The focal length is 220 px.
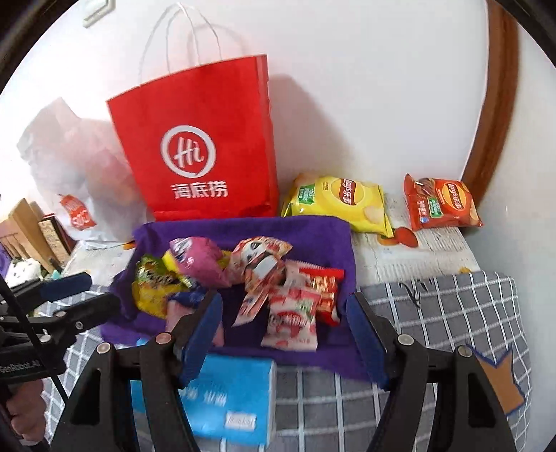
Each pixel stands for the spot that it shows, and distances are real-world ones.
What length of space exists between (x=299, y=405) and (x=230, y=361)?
0.315 feet

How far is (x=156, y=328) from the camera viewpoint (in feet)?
0.80

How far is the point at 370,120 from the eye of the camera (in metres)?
0.35

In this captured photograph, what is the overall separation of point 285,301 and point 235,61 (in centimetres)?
27.6

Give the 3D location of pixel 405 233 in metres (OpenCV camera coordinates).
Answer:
(0.233, 0.011, 0.356)

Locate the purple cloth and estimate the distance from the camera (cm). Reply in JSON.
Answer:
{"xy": [315, 234], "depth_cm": 33.1}

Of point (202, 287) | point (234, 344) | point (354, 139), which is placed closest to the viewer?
point (234, 344)

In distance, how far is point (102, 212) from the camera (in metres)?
0.30

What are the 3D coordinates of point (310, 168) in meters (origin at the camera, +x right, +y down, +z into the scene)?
(0.064, -0.113, 0.421)

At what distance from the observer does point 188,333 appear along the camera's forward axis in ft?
0.25

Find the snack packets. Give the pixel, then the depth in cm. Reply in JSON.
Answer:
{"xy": [280, 291], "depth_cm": 25.1}

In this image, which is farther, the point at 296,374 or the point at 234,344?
the point at 234,344

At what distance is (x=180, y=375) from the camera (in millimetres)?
59

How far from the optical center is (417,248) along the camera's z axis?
1.080ft

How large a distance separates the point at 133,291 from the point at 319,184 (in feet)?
1.13

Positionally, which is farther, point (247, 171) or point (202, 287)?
point (247, 171)

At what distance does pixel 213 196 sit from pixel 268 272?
6.08 inches

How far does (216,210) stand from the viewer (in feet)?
1.14

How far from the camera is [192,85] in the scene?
21.2cm
